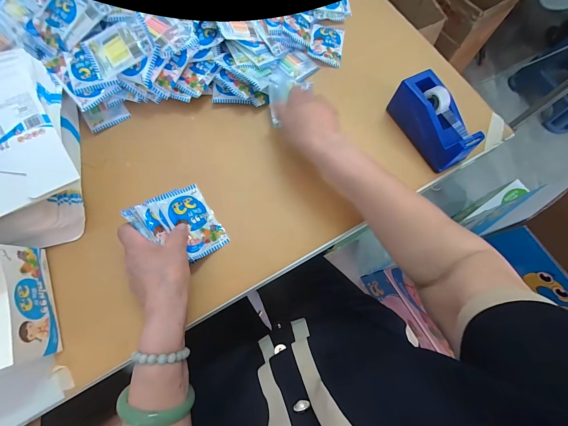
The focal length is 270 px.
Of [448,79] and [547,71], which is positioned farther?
[547,71]

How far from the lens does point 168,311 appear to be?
0.287m

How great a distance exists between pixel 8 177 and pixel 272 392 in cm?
40.2

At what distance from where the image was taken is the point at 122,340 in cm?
36.7

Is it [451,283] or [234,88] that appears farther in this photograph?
[234,88]

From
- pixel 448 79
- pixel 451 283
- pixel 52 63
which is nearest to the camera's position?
pixel 451 283

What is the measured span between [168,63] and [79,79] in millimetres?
133

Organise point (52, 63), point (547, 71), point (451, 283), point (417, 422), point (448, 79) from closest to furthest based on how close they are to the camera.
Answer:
point (417, 422) < point (451, 283) < point (52, 63) < point (448, 79) < point (547, 71)

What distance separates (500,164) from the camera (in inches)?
46.72

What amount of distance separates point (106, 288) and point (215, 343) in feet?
0.646

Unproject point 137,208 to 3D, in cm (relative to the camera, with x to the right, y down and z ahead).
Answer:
(-18.8, -0.6, 34.5)

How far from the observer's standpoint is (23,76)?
0.345 metres

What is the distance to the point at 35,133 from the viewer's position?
335mm

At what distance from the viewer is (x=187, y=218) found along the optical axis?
0.380 metres

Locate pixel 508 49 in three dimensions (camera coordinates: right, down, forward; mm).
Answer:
(1225, -893, 1461)

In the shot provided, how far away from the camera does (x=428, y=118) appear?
1.377ft

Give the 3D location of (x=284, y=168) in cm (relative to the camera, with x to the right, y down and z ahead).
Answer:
(0.1, -7.4, 44.5)

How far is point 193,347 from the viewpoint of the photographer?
45.2 centimetres

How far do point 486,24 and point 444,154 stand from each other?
1.056 meters

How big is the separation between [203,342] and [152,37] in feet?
1.631

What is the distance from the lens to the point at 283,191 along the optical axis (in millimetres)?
446

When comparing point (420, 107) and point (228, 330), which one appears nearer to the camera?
point (420, 107)

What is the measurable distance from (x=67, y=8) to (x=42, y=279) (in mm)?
403
